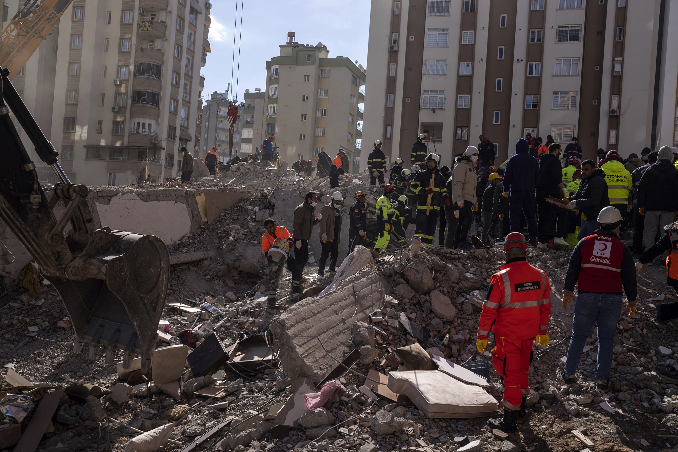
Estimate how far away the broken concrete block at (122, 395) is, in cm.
576.2
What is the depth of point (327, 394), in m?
4.918
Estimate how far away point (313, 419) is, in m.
4.656
